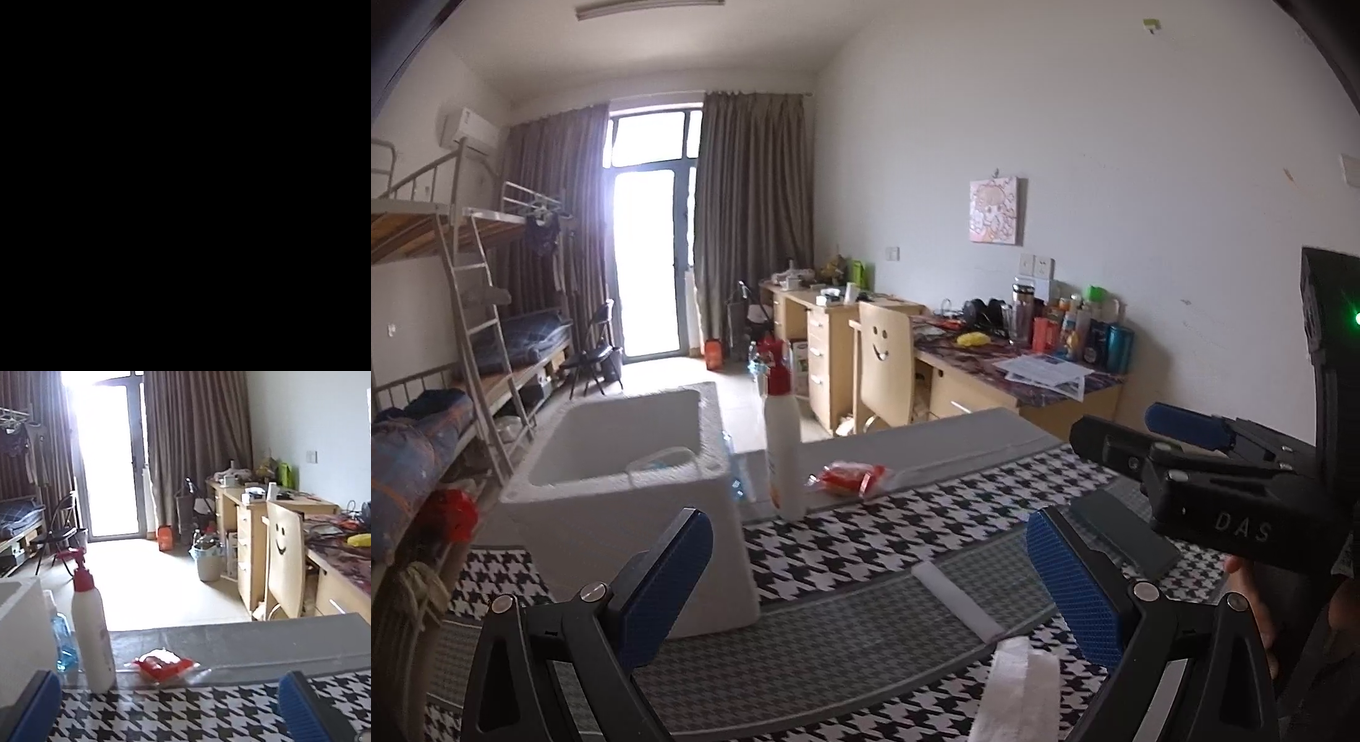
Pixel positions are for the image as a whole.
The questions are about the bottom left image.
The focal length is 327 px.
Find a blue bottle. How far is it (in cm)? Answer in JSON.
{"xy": [65, 644], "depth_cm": 48.7}
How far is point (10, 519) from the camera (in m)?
3.07
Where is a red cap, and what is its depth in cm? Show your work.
Position in the image: (83, 581)
Edge pixels: (81, 549), (84, 591)
Span in the image = √((84 - 81)² + (591 - 549)²) = 42 px
Physical span ≈ 5.1 cm
Depth = focal length × physical span / span in the image = 327 × 5.1 / 42 = 39.7 cm
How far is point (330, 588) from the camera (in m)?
0.87
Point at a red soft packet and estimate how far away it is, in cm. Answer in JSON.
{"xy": [166, 667], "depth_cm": 43.7}
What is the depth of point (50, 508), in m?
3.62
